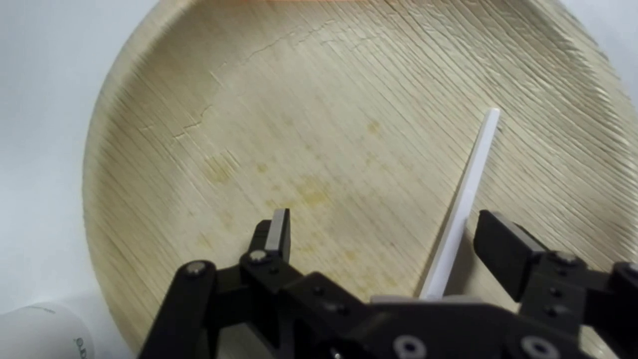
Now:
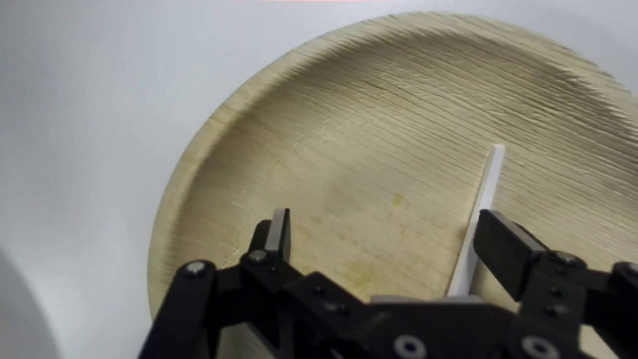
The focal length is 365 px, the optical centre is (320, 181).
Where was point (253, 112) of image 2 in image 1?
out of view
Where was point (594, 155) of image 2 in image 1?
[569, 136]
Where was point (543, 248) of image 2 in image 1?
on the gripper
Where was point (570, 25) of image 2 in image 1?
[580, 17]
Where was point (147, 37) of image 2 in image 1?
out of view
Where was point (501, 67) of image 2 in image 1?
[510, 21]
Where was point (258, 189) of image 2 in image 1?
[240, 67]
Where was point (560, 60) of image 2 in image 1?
[566, 28]
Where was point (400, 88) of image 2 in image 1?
[411, 14]
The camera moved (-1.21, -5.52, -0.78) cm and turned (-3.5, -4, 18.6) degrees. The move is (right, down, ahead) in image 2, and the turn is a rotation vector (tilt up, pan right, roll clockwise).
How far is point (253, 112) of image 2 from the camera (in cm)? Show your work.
In image 1: out of view, so can't triangulate
Depth ≈ 16.1 cm
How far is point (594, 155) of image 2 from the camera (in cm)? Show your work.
In image 1: (569, 136)
Lens distortion: small
Corrected for the turn = (569, 136) rotated by (3.5, 4, -18.6) degrees = (579, 24)
Shift in y = 24 − 155 = -131 px
Pixels from centre = 24 − 181 = -157 px
Depth = (focal length × move down − pixels from centre × move ahead) ÷ shift = (365 × (-5.52) − (-157) × (-0.78)) ÷ (-131) = (-2014.8 − 122.46) ÷ (-131) = -2137.26 ÷ (-131) = 16.3 cm
